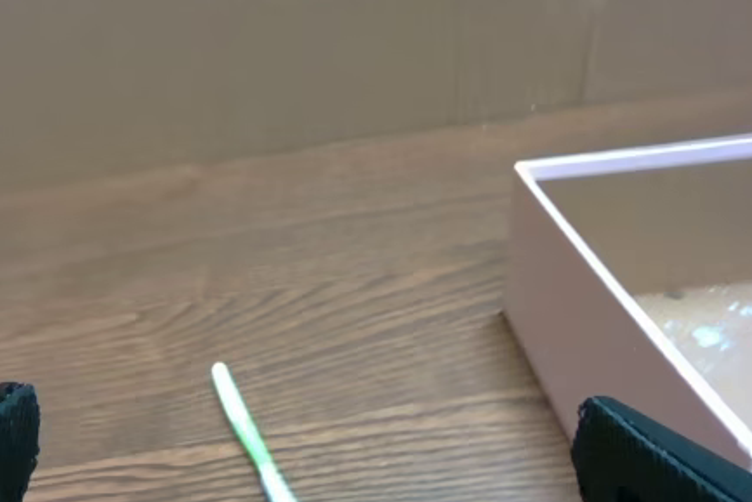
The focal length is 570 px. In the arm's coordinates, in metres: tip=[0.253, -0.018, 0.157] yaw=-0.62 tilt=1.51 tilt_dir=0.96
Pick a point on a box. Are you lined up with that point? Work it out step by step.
Box: at (681, 296)
Going straight down, the gripper lands: below the picture
Error right in the picture: about 0.223 m
Error up in the picture: about 0.213 m
Picture right, in the arm's axes = (cos(yaw), sin(yaw)) = (cos(-0.62), sin(-0.62)) = (0.814, -0.581)
Picture up, in the arm's axes = (-sin(yaw), cos(yaw)) = (0.581, 0.814)
Move = error right * picture right + error up * picture up = 0.223 * (0.814, -0.581) + 0.213 * (0.581, 0.814) = (0.305, 0.044) m
New position = tip + move = (0.253, -0.018) + (0.305, 0.044) = (0.558, 0.026) m
Distance to move = sqrt(0.305^2 + 0.044^2) = 0.308 m
Lined up (within 0.02 m)? 0.308 >= 0.02, so no
